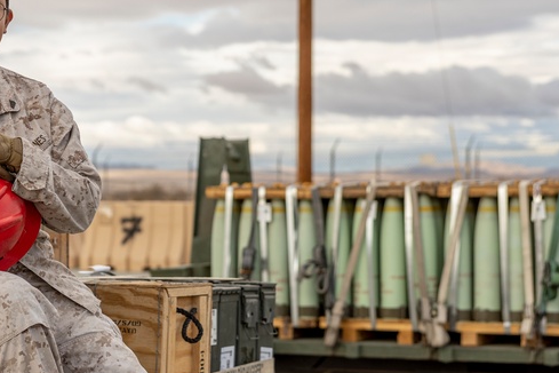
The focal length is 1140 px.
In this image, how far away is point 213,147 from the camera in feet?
41.1

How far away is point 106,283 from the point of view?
514 centimetres

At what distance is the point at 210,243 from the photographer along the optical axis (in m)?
12.2

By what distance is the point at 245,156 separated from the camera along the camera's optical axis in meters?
12.5

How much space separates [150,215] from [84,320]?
13474 millimetres

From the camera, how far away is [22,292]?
3751 mm

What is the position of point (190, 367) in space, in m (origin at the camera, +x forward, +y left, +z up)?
(5.29, 0.42, -0.85)

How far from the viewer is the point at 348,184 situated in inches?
431

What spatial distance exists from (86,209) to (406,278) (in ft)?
22.3

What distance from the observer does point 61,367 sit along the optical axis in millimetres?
3751

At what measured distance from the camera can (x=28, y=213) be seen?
161 inches

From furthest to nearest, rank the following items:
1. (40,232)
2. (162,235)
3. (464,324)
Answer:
(162,235) > (464,324) > (40,232)

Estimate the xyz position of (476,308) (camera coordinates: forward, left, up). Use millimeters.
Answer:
(10544, -1785, -1114)

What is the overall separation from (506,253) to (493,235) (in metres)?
0.24

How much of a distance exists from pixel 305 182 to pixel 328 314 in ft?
8.98

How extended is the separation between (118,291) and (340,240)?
598 centimetres

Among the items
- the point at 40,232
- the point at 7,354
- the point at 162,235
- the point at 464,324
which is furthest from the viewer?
the point at 162,235

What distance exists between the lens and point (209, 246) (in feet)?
40.4

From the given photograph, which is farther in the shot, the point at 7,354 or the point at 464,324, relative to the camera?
the point at 464,324

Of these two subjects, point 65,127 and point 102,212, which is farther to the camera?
point 102,212

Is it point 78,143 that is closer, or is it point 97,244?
point 78,143

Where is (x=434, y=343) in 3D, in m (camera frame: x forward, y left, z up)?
(10.47, -1.41, -1.43)

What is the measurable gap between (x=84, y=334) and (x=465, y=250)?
6.96 metres
